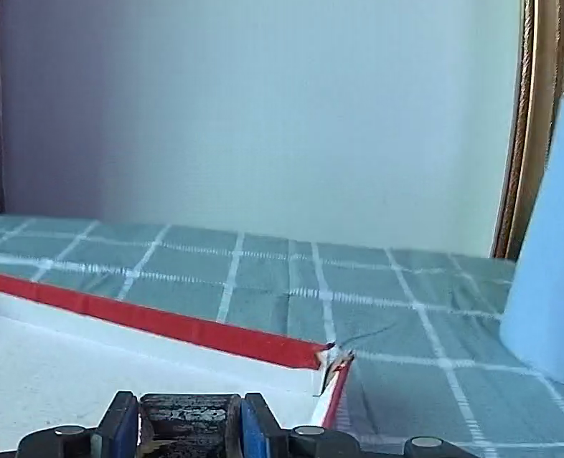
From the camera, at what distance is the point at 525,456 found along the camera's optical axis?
0.290 meters

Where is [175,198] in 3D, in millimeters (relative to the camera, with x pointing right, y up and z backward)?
(-243, 70, -1214)

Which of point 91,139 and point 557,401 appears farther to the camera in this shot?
point 91,139

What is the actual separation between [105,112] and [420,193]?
28.94 inches

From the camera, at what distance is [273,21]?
3.499 feet

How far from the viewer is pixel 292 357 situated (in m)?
0.333

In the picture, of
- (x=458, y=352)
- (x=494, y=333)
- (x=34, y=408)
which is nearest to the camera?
(x=34, y=408)

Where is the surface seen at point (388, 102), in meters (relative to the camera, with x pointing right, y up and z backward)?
(0.218, 0.253, -1.047)

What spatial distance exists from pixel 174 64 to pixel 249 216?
1.246 feet

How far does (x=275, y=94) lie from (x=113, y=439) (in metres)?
1.060

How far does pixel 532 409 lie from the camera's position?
1.135 ft

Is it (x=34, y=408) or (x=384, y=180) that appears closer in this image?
(x=34, y=408)

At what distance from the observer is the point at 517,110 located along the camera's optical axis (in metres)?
0.880

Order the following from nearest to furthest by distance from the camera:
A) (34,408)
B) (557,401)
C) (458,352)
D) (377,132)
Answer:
(34,408) → (557,401) → (458,352) → (377,132)

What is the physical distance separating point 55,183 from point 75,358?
1.063m

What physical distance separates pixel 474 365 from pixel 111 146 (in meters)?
1.038

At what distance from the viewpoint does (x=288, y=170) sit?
113.8cm

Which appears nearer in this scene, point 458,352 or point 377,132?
point 458,352

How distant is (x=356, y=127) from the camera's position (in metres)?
1.078

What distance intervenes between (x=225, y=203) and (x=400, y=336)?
79.8 centimetres

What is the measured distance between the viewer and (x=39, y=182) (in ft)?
4.250

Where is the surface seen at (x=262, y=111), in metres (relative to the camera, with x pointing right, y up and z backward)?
(-0.036, 0.249, -1.120)

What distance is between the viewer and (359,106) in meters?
1.065
